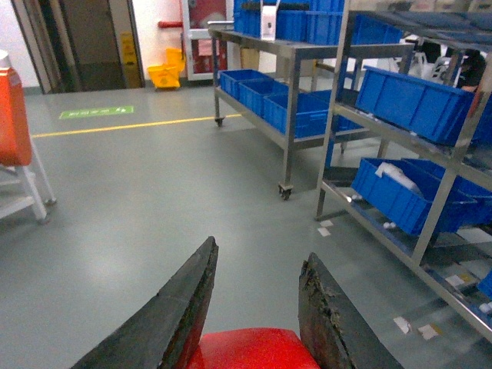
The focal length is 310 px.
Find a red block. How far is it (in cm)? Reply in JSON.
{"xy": [244, 349], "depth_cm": 8.1}
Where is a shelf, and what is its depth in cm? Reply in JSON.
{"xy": [290, 115], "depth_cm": 164.7}
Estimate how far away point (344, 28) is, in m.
1.255
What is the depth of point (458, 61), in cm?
153.1
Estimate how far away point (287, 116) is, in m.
1.663
